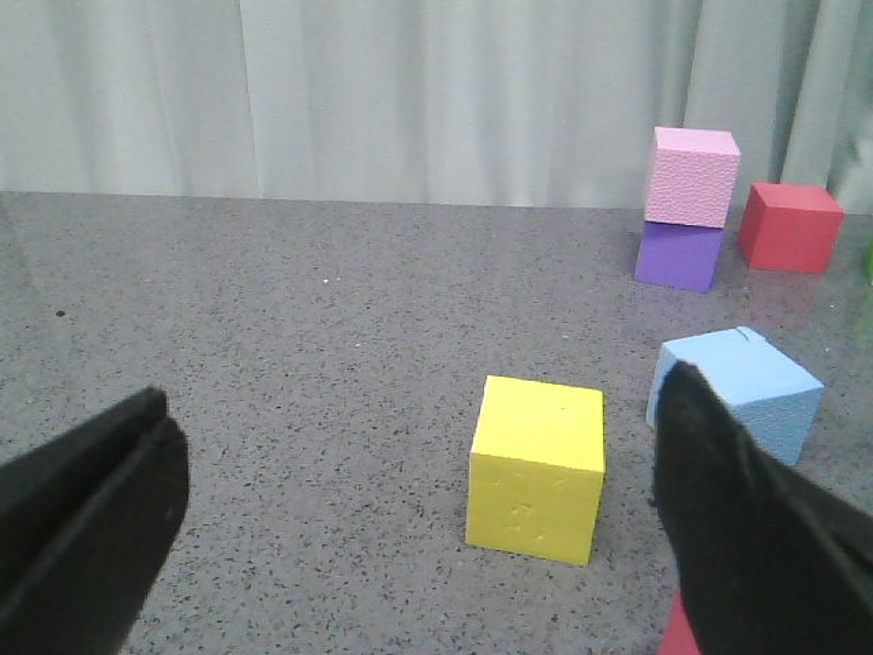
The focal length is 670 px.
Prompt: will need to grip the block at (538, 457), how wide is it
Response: 5.9 centimetres

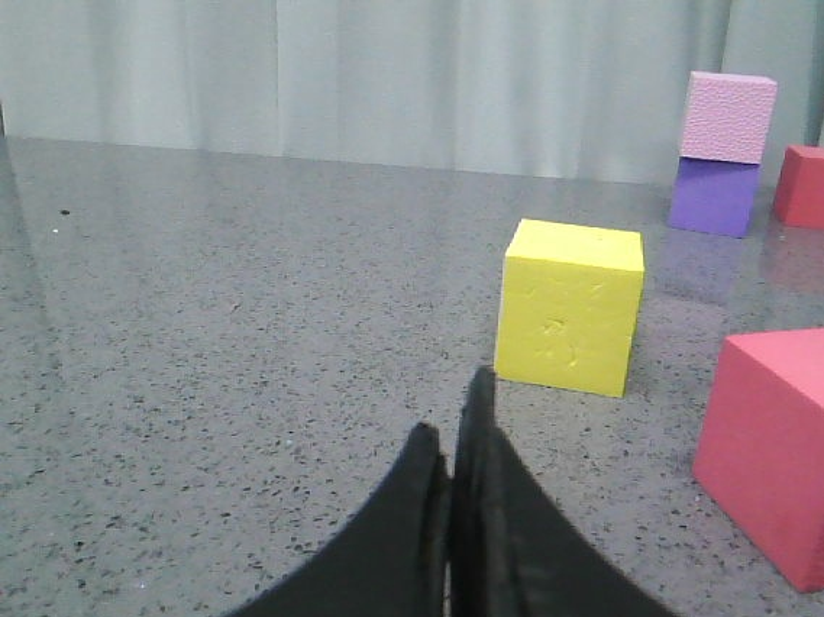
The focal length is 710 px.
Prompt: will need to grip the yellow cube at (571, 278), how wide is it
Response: 5.9 centimetres

